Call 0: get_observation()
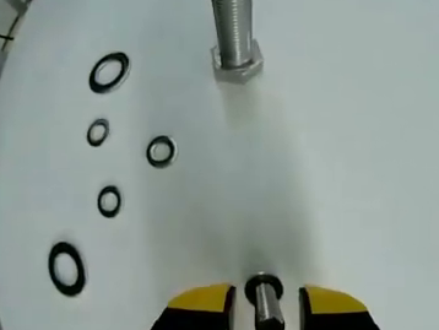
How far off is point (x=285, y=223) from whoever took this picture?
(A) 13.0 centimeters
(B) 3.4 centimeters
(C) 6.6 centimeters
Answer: A
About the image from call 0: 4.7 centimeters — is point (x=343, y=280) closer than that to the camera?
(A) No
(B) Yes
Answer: A
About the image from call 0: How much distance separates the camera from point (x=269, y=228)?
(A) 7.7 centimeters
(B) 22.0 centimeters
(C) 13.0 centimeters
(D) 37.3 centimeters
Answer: C
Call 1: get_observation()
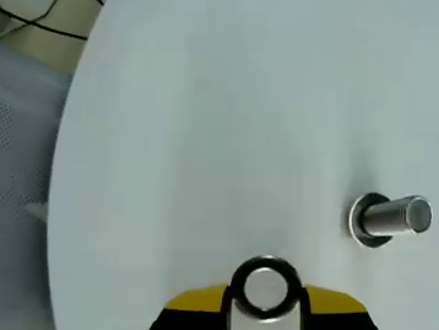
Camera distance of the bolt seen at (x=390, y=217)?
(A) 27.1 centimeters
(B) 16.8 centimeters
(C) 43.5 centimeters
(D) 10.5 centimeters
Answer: D
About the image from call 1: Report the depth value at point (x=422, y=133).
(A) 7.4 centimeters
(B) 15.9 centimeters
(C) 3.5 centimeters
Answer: B
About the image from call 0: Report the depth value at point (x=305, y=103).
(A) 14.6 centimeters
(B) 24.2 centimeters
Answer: A
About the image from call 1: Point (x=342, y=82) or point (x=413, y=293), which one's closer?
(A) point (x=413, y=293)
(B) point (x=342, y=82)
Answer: A
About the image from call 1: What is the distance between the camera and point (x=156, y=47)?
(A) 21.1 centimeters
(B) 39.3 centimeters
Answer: A
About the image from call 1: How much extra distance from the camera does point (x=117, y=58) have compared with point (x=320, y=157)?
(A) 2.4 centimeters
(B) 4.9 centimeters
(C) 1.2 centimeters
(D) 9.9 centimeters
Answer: B
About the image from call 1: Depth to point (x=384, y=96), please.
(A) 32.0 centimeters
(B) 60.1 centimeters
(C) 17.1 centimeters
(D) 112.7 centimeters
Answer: C
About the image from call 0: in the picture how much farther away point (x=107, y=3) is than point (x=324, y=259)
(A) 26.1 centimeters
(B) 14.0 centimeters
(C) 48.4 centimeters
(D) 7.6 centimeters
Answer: D
